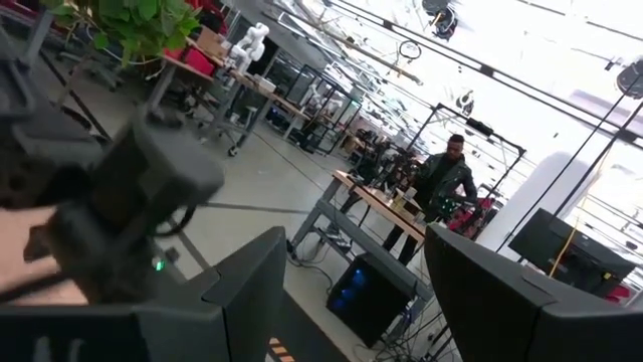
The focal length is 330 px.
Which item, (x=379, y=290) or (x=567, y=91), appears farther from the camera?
(x=567, y=91)

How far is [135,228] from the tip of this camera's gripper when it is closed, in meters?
0.178

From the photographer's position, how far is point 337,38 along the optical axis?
4.947 m

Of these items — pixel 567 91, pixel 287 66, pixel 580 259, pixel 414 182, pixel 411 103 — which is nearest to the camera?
pixel 580 259

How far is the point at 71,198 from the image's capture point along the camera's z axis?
23.2cm

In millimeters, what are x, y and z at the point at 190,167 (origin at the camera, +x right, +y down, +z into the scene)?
(-90, -11, 219)

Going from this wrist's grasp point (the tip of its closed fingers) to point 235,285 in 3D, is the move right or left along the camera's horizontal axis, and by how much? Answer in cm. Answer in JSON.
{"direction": "left", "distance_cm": 2.8}

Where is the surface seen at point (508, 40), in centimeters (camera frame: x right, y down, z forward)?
(212.0, -162.9, 365.4)

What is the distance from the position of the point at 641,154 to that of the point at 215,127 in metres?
4.493

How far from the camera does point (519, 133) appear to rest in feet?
12.396

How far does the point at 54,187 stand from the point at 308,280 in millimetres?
2541

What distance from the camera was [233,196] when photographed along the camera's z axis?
119.26 inches

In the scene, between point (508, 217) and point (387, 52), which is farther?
point (387, 52)

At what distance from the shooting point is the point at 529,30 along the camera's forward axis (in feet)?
11.545

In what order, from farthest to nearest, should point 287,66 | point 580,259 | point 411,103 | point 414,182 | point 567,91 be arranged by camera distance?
point 287,66 > point 411,103 > point 567,91 > point 414,182 > point 580,259

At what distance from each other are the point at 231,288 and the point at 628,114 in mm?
4462

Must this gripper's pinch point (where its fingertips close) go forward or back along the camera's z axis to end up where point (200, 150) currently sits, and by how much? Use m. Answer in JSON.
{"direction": "forward", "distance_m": 0.143}

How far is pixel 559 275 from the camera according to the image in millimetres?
2122

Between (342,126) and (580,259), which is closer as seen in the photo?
(580,259)

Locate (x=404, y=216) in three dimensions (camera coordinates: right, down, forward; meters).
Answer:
(0.639, 0.257, 2.540)

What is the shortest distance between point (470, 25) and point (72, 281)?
4.549 m

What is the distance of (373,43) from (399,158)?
2.509m

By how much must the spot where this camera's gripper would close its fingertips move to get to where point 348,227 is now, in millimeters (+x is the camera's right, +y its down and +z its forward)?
(194, 335, 2513)

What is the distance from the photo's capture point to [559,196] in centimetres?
333.5

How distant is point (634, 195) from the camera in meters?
3.301

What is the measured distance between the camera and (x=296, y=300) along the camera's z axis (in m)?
2.290

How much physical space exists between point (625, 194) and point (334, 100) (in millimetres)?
3751
